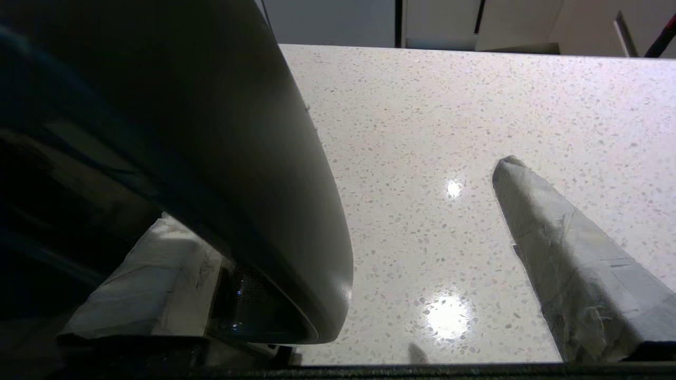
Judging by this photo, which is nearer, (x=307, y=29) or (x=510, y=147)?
(x=510, y=147)

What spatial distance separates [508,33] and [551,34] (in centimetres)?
16.7

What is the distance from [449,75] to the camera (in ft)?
1.140

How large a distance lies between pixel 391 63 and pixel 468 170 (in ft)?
0.535

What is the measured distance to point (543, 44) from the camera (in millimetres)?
1398

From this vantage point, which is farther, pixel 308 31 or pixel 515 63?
pixel 308 31

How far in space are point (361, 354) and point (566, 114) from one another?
26.7 centimetres

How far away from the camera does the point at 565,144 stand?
279 millimetres

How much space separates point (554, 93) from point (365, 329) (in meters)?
0.274

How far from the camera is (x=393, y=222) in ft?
0.849

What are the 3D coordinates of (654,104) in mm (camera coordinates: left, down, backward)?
(-272, -76, -291)

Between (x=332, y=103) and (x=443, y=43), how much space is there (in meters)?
1.336

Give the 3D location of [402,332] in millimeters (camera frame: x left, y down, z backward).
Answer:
(-40, 89, -214)

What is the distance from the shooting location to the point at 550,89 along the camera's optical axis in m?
0.318

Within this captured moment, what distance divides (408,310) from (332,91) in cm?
23.0

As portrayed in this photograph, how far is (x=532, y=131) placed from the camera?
0.957 feet

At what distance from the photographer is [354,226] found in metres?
0.263

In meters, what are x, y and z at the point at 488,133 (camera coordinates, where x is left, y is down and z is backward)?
(-0.130, -0.051, -0.297)

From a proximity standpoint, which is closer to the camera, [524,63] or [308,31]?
[524,63]

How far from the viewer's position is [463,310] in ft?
0.712

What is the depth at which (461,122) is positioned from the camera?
1.009ft

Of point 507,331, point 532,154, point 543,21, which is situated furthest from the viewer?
point 543,21

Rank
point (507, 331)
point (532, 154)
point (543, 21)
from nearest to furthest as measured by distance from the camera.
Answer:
point (507, 331), point (532, 154), point (543, 21)
